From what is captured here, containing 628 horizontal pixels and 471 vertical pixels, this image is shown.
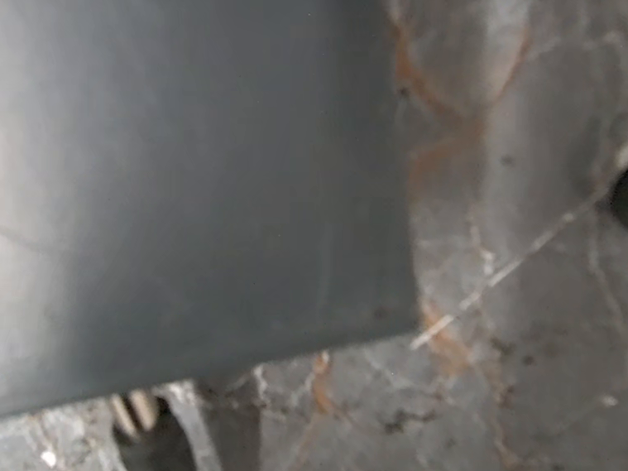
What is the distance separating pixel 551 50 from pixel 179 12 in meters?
0.050

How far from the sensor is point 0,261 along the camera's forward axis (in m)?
0.044

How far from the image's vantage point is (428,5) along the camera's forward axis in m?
0.067

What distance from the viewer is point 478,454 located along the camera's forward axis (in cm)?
9.6

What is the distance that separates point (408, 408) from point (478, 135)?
4.0cm

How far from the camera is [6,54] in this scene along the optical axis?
0.126 feet

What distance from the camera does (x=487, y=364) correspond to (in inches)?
3.52

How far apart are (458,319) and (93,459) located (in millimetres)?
60

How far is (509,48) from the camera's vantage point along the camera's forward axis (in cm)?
7.1

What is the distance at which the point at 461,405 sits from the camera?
9.2 cm

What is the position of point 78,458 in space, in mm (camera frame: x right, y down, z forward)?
(-38, 34, 86)

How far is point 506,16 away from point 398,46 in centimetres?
1.3

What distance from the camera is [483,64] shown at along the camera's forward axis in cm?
7.1

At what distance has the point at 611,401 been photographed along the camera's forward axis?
0.095 meters

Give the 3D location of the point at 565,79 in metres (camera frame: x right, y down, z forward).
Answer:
(0.029, -0.018, 0.074)

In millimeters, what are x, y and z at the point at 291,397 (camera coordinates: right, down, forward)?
(-4, 23, 87)
